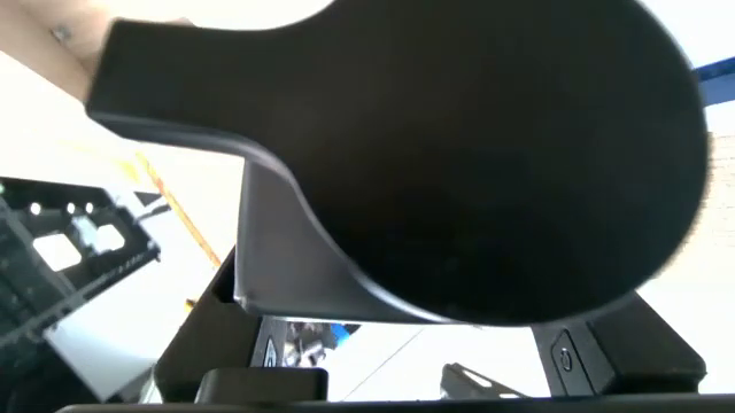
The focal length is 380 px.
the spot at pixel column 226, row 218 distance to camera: 691 millimeters
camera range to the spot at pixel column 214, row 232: 682 millimeters
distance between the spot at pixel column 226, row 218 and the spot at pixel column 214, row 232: 33 millimeters
